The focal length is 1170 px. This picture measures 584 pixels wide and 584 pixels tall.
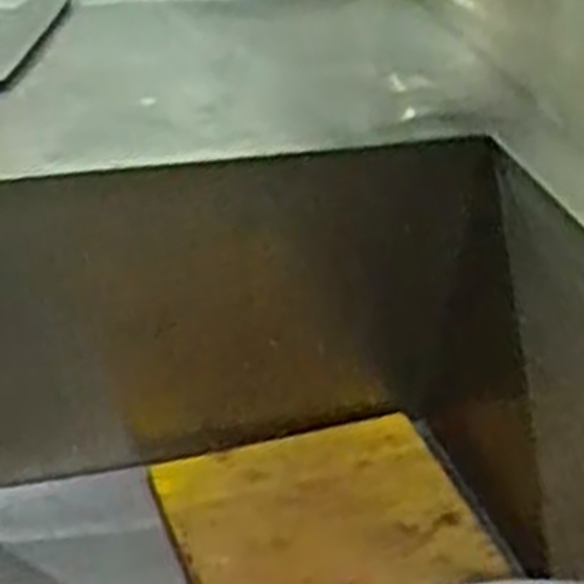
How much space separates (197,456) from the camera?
1.040 m

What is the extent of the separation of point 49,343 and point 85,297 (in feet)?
0.174

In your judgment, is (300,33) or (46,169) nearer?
(46,169)

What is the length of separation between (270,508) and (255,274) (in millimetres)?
199

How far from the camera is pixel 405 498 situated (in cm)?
99.6

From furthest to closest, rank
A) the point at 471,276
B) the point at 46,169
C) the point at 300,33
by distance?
1. the point at 300,33
2. the point at 471,276
3. the point at 46,169

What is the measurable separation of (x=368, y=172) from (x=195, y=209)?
0.146m

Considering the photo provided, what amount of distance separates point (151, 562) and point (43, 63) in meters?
0.431

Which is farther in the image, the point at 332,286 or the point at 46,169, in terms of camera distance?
the point at 332,286

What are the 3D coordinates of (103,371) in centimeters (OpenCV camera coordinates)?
(-16.2, 6.8, 99.3)

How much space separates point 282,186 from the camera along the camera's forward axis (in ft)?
3.079

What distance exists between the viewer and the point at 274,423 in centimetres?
107.3

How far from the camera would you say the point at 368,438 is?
1.083 m

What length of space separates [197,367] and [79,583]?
21.2cm

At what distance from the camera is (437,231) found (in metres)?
1.011

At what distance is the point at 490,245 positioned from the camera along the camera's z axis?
3.378ft

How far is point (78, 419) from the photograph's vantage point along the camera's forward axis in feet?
3.304

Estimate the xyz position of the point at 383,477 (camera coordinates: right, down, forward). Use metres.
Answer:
(0.080, 0.162, 1.026)

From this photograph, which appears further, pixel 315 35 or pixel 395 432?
pixel 315 35

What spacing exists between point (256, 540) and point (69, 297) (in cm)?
25.2

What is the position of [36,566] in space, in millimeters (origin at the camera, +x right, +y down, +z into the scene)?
(-206, 222, 929)

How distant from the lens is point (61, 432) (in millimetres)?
1010

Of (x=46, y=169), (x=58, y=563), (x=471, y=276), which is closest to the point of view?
(x=46, y=169)
